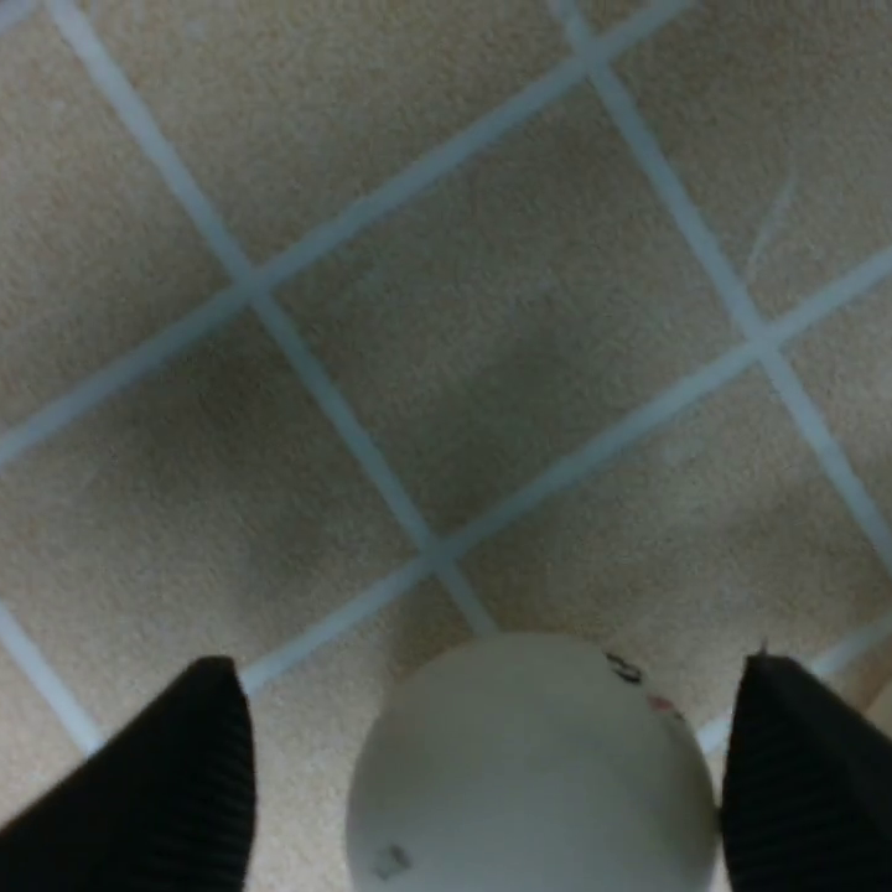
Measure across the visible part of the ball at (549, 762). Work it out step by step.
Actual size ≈ 3.5 cm
Edges: (357, 762), (704, 762)
Apparent size = 704 - 357 = 347 px
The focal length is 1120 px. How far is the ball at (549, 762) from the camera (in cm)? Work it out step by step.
Depth = focal length · actual size / apparent size = 1120 · 3.5 / 347 = 11.3 cm
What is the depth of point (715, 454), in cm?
13.8
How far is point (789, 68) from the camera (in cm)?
13.3
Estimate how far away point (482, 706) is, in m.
0.11
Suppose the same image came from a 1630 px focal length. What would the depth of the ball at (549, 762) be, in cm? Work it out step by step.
Depth = focal length · actual size / apparent size = 1630 · 3.5 / 347 = 16.4 cm
